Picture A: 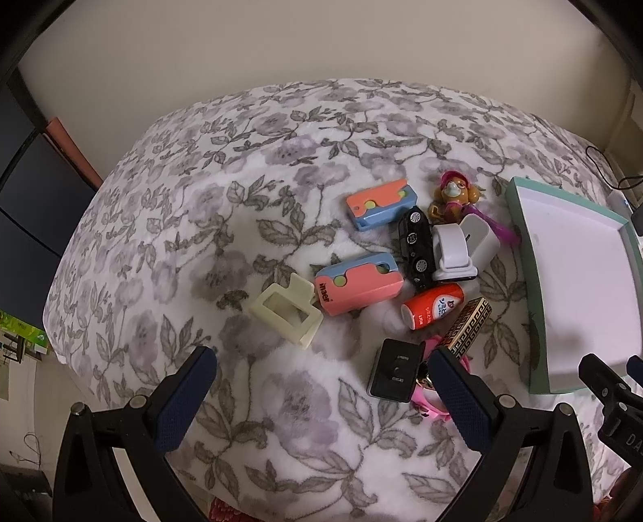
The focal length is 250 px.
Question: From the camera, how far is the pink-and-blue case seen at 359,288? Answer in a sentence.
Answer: The distance between the lens and the pink-and-blue case seen at 359,288 is 0.194 metres.

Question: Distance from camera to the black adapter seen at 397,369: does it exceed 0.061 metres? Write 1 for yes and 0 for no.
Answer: 1

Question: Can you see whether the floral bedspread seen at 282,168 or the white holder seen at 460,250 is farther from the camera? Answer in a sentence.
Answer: In this photo, of the floral bedspread seen at 282,168 and the white holder seen at 460,250, the more distant one is the floral bedspread.

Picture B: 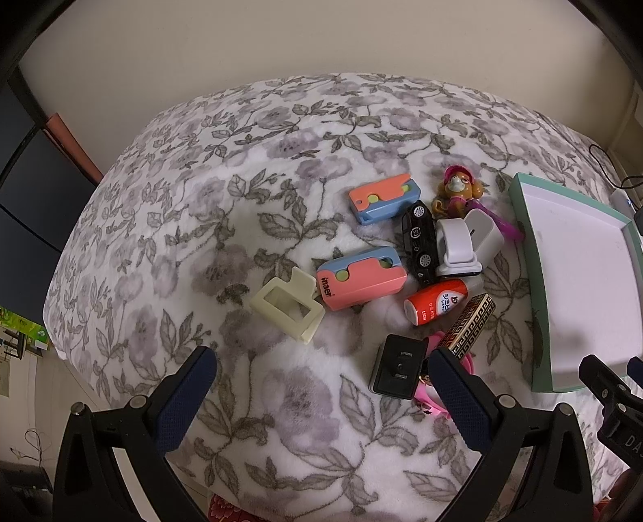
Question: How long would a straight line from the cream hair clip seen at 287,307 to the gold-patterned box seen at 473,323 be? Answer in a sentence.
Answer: Measured point to point, the cream hair clip seen at 287,307 and the gold-patterned box seen at 473,323 are 0.144 metres apart.

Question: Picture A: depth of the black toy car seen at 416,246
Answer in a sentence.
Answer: The camera is separated from the black toy car seen at 416,246 by 0.195 metres.

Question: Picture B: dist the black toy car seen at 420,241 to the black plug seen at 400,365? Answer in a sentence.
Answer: From the black toy car seen at 420,241 to the black plug seen at 400,365 it is 0.103 metres.

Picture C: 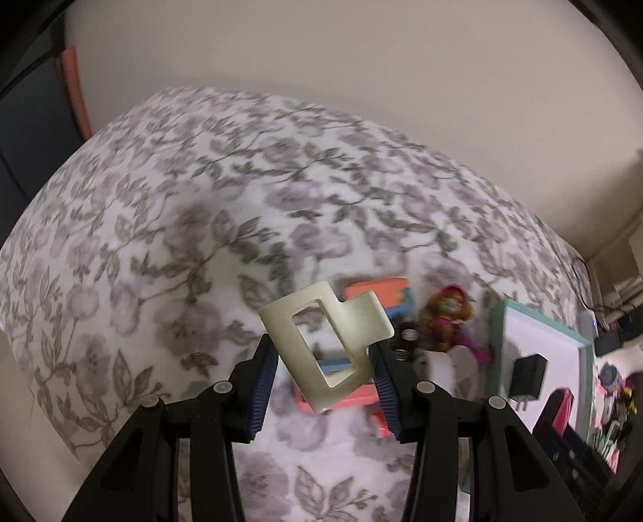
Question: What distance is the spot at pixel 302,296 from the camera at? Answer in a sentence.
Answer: The scene depth at the spot at pixel 302,296 is 0.106 metres.

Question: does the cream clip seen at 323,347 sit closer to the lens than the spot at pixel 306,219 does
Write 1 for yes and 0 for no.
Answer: 1

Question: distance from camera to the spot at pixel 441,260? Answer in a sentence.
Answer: From the viewpoint of this photo, the spot at pixel 441,260 is 0.282 metres away.

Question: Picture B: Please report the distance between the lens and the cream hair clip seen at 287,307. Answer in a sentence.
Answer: The cream hair clip seen at 287,307 lies at roughly 0.199 metres from the camera.

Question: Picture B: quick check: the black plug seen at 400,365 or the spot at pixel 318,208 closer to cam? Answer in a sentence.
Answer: For the black plug seen at 400,365 versus the spot at pixel 318,208, closer to the camera is the black plug seen at 400,365.

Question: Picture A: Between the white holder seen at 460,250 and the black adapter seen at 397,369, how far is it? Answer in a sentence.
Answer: The straight-line distance between the black adapter seen at 397,369 and the white holder seen at 460,250 is 0.090 metres.

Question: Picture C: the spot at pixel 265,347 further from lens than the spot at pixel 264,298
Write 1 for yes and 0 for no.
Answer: 0

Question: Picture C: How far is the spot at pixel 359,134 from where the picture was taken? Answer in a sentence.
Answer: The depth of the spot at pixel 359,134 is 0.401 metres.

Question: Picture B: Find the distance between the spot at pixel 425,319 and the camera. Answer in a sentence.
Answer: The spot at pixel 425,319 lies at roughly 0.173 metres from the camera.

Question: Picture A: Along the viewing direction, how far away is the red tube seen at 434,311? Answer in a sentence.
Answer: Seen from the camera, the red tube seen at 434,311 lies at a depth of 0.175 metres.

